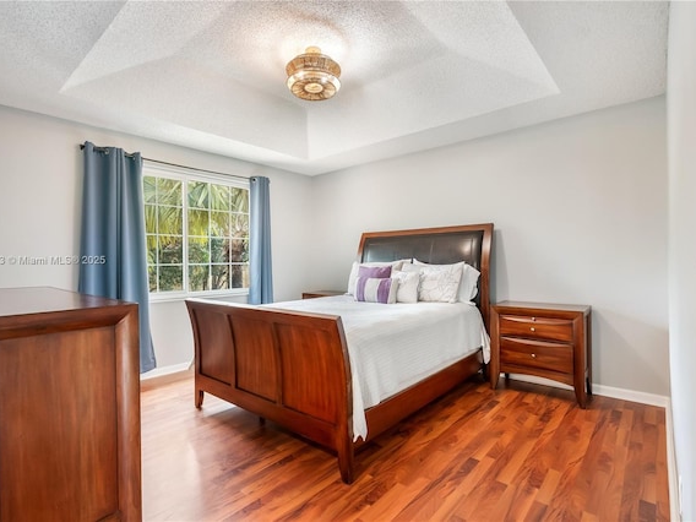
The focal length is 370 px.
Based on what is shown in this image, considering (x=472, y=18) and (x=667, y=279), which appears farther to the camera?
(x=667, y=279)

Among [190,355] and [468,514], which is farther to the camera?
[190,355]

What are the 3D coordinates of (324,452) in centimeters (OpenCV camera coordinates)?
(-15, 117, 228)

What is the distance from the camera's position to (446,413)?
9.30 ft

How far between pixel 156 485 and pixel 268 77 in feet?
10.0

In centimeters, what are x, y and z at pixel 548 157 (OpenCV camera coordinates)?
(182, -94, 344)

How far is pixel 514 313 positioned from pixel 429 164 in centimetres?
188

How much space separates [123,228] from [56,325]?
261cm

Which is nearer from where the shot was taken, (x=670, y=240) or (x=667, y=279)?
(x=670, y=240)

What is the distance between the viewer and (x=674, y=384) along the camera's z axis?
2.09m

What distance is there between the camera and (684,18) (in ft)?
3.42

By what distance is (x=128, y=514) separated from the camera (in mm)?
1175

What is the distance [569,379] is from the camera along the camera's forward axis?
9.73 ft

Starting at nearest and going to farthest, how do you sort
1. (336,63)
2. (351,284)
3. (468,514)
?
(468,514) < (336,63) < (351,284)

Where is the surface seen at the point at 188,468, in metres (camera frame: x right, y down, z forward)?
(-0.91, 1.18, 2.11)

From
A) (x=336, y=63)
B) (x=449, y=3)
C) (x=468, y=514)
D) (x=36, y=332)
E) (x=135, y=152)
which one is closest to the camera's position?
(x=36, y=332)

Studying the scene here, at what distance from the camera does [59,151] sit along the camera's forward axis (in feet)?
10.2

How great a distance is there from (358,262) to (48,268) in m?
2.95

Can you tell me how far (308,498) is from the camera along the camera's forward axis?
184 cm

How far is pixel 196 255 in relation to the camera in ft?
13.6

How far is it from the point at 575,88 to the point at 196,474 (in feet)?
11.7

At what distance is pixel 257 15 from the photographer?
236cm

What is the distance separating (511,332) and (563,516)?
1.68 m
